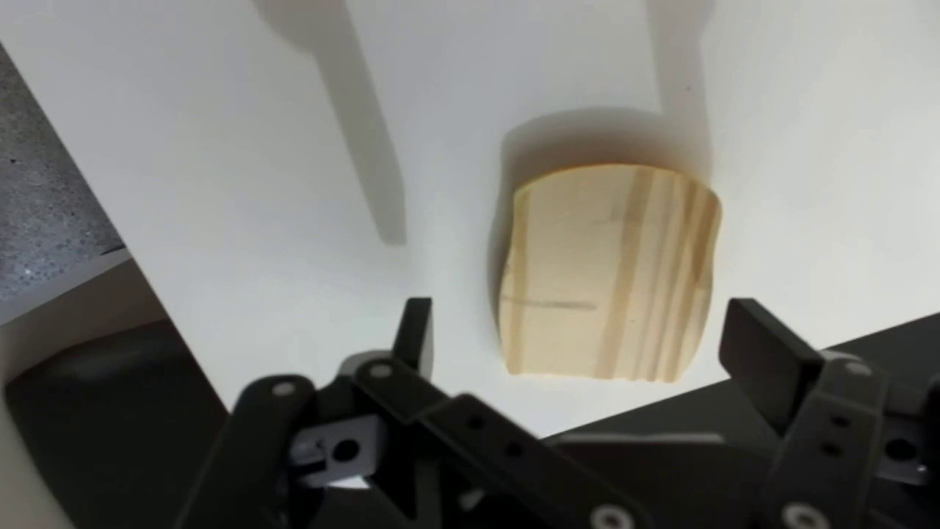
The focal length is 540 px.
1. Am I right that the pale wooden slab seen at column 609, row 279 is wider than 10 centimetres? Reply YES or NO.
NO
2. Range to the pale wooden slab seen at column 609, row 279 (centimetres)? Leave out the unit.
16.8
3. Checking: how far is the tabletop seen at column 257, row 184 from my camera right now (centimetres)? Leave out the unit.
15.7
